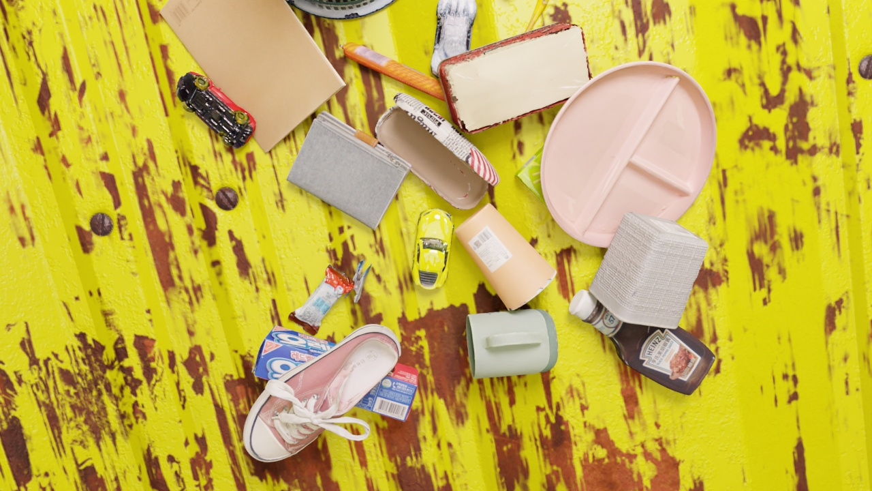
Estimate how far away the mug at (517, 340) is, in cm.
78.4
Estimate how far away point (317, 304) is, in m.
0.80
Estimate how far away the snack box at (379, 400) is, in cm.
81.5
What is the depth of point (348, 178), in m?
0.76
